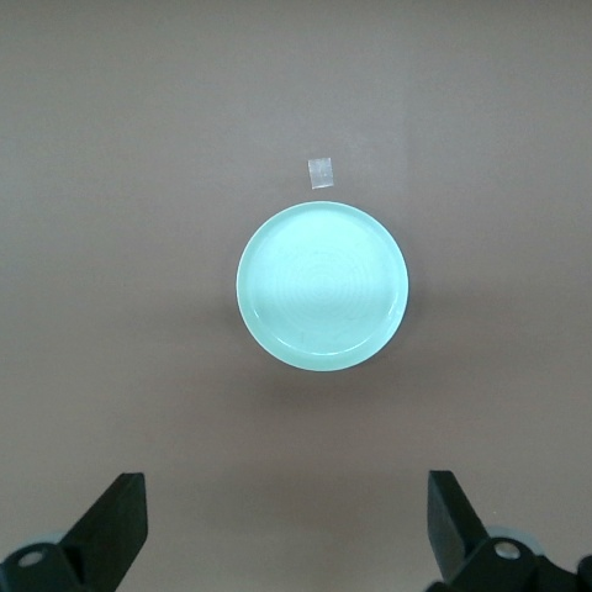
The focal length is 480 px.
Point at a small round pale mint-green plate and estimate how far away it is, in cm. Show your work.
Location: (322, 280)
Edge pixels: (237, 286), (407, 286)
Span in the image = 407 − 237 = 170 px
Physical span ≈ 18.5 cm
Depth = focal length × physical span ÷ span in the image = 480 × 18.5 ÷ 170 = 52.2 cm
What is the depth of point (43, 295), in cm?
54.2
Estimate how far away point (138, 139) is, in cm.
50.8
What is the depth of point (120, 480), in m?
0.144
